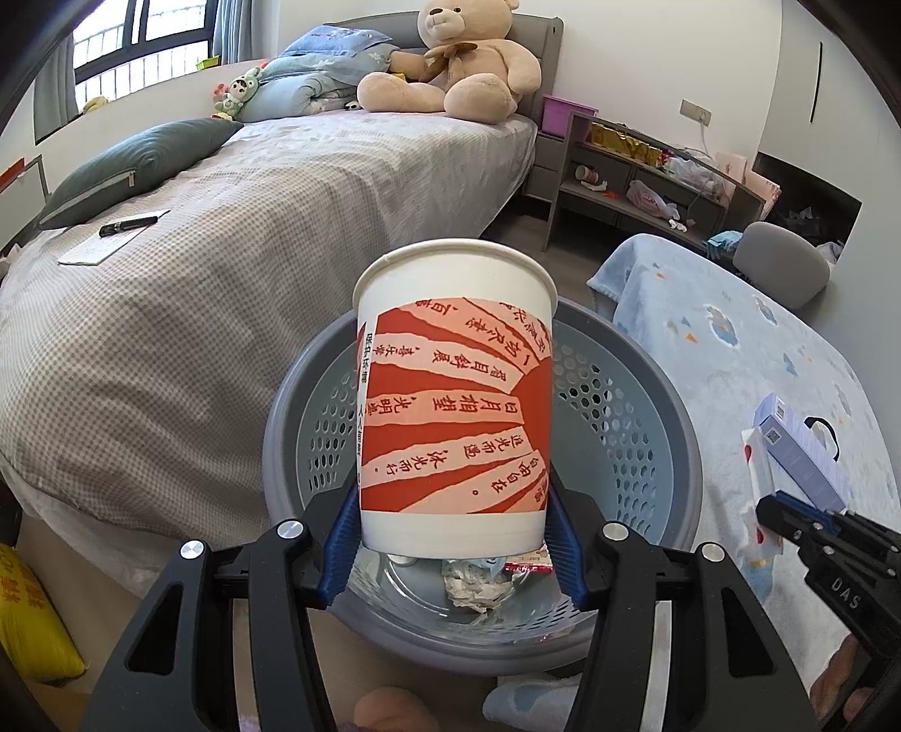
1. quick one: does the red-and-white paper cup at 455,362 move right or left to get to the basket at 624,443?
right
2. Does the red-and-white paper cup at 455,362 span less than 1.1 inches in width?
no
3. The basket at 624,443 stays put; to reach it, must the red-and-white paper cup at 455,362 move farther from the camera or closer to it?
farther
